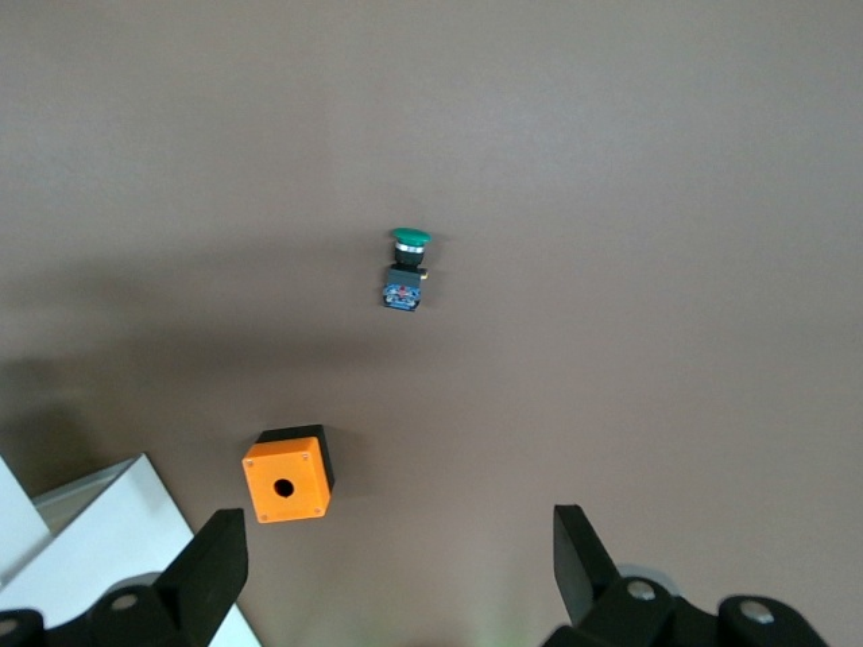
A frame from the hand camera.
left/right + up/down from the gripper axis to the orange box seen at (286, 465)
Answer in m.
0.138 m to the left and 0.127 m down
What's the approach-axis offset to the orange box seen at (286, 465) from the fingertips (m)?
0.360 m
